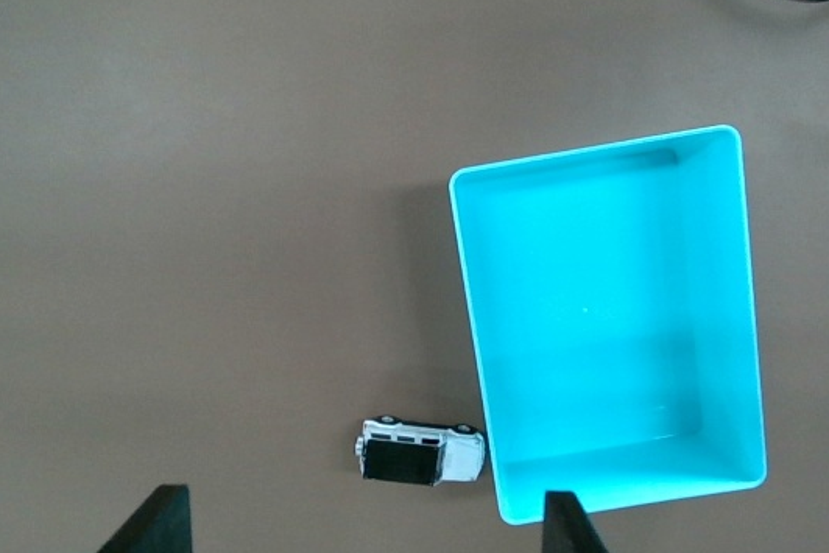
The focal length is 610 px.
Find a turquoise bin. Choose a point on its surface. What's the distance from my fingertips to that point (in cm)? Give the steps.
Where the fingertips would meet: at (372, 500), depth ≈ 16.4 cm
Turquoise bin: at (606, 254), depth ≈ 60.4 cm
Ahead = object depth - fingertip depth = 60.4 - 16.4 = 44.0 cm
Right of the fingertips ≈ 20.6 cm
Down from the fingertips ≈ -8.6 cm
Distance = √(ahead² + right² + down²) = √(44.0² + 20.6² + (-8.6)²) = 49.3 cm
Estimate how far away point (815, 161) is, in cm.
58.9
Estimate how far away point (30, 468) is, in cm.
64.3
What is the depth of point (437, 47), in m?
0.575
